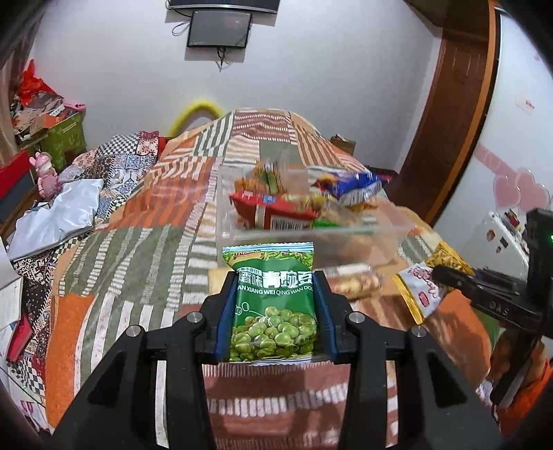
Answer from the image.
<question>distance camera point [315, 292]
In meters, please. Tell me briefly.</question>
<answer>Point [315, 292] lies at roughly 0.101 m from the camera.</answer>
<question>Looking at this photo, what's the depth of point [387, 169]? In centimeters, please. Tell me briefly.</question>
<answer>From where the picture was taken, point [387, 169] is about 220.6 cm away.</answer>
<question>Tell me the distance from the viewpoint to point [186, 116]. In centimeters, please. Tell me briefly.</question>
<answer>The camera is separated from point [186, 116] by 128.3 cm.</answer>
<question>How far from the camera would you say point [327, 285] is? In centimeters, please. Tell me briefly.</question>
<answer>Point [327, 285] appears at a camera distance of 10.2 cm.</answer>
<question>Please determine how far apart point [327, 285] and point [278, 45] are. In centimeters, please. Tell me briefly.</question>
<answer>Straight-line distance, point [327, 285] to point [278, 45]: 163.8 cm.</answer>
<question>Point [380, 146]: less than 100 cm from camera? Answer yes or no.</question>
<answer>No</answer>
